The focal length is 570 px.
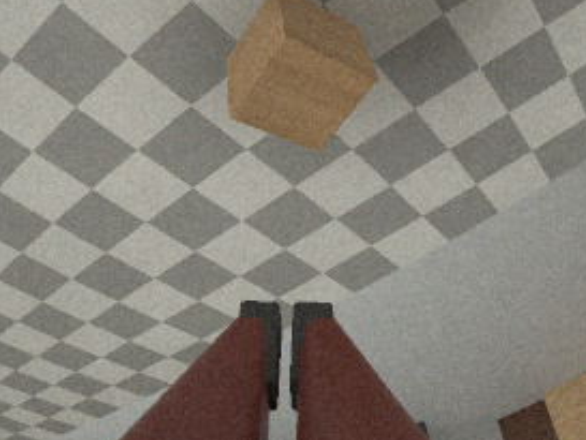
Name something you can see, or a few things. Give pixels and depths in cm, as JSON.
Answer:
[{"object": "cube", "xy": [297, 71], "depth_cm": 16.3}]

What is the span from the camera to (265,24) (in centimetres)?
17.1

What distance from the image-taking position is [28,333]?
0.322 metres

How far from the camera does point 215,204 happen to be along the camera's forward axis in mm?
253

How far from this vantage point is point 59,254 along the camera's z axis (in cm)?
26.7

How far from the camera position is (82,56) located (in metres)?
0.187
